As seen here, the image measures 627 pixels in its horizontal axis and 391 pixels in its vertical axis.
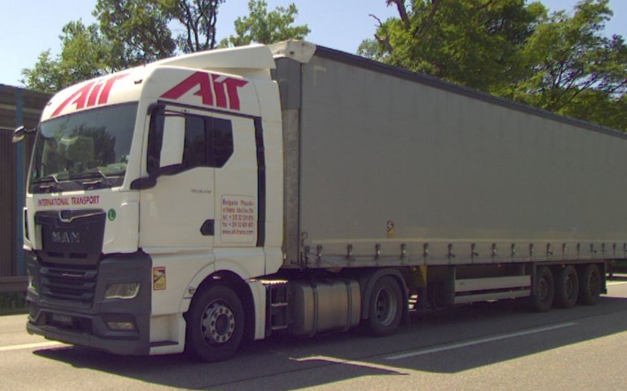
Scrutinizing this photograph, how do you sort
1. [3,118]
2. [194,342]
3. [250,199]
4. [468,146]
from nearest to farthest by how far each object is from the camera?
1. [194,342]
2. [250,199]
3. [468,146]
4. [3,118]

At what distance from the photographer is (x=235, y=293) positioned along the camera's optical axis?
8766 mm

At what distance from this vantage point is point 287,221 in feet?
31.3

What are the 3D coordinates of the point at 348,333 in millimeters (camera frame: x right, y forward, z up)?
(513, 11285, -2049)

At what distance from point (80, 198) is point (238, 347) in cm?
262

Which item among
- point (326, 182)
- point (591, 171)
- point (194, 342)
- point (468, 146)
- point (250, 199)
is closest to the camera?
point (194, 342)

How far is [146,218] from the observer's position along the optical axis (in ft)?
25.3

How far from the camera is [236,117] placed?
8.92 meters

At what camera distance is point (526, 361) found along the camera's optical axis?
920 cm

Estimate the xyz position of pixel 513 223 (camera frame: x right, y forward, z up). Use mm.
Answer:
(3632, 14531, -528)

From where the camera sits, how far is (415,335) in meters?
11.4

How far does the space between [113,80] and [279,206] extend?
2.64 m

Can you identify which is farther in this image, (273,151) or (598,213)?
(598,213)

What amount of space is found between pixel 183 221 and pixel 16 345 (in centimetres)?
323

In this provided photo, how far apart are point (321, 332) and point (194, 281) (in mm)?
2531

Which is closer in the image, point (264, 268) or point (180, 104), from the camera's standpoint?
point (180, 104)

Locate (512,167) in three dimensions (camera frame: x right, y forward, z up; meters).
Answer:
(3.64, 14.66, 0.49)

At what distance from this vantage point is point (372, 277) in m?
11.2

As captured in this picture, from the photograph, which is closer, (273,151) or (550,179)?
(273,151)

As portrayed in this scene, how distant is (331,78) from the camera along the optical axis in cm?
1025

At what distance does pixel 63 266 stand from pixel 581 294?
1236cm

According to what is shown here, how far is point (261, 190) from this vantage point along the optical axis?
30.2 ft

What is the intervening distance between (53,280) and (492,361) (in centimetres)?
548
